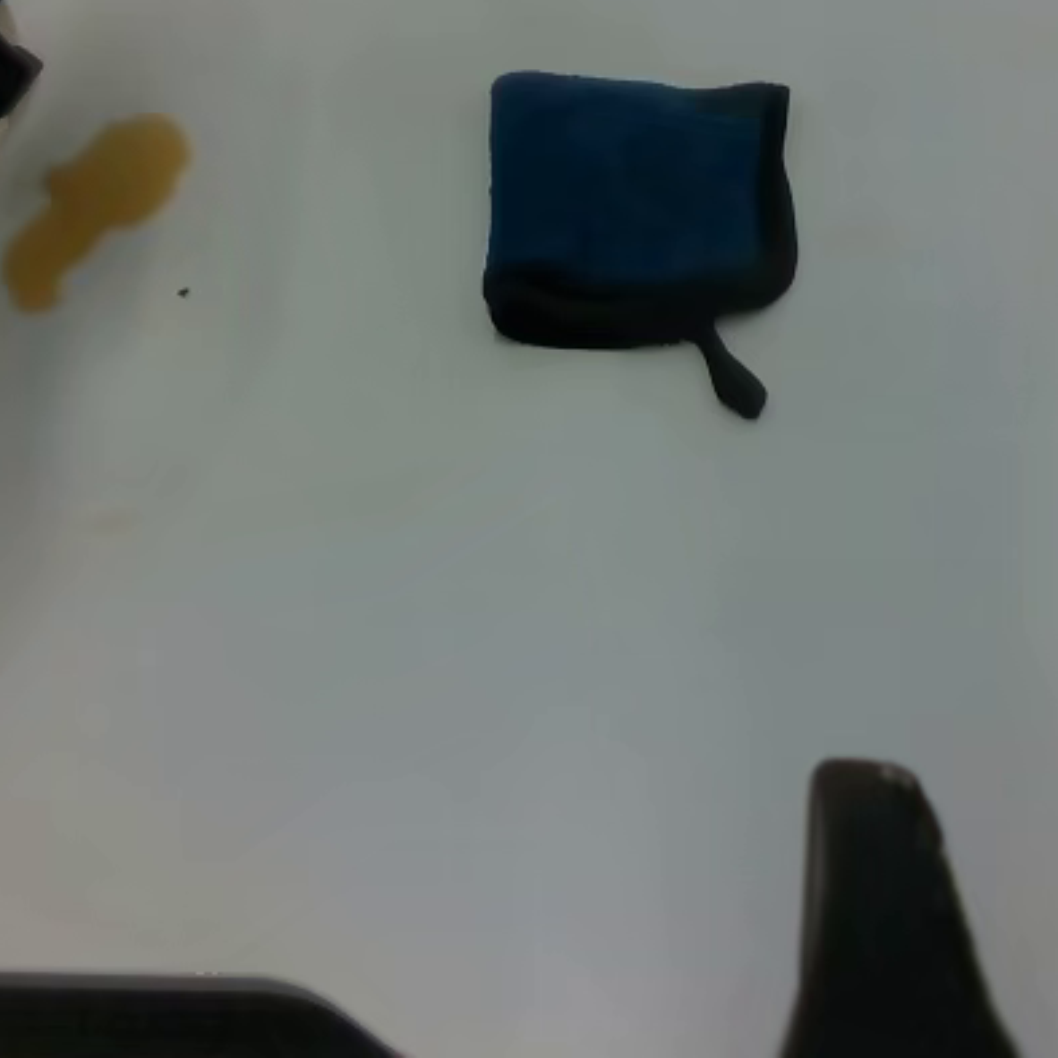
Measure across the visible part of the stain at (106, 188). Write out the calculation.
Physical size ≈ 8.9 cm
Endpoints: (6, 279), (176, 127)
Apparent size = √((176 − 6)² + (279 − 127)²) = 228 px
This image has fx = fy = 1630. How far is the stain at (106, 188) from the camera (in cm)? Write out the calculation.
Depth = focal length × physical size / apparent size = 1630 × 8.9 / 228 = 63.6 cm
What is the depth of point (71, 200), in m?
0.621
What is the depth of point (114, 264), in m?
0.603
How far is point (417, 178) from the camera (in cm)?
61.8
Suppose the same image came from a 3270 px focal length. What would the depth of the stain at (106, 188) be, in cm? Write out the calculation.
Depth = focal length × physical size / apparent size = 3270 × 8.9 / 228 = 127.6 cm
